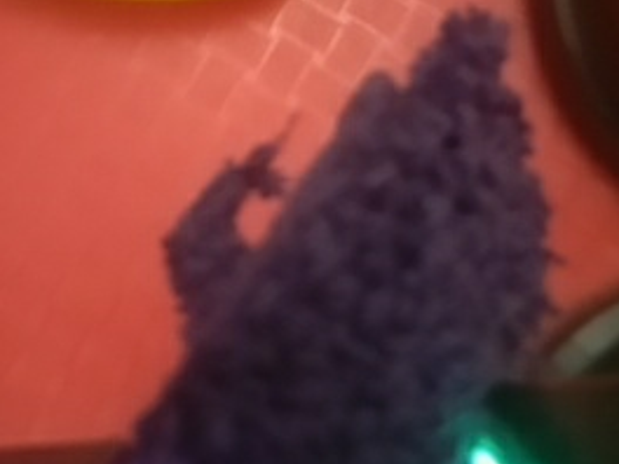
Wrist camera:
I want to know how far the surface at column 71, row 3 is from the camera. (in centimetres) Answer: 12 centimetres.
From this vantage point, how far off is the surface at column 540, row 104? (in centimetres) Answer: 13 centimetres.
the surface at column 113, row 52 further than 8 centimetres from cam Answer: Yes.
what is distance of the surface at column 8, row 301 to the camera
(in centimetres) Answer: 12 centimetres.
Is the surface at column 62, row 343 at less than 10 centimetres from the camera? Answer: No.
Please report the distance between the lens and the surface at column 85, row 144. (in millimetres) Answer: 122 millimetres.
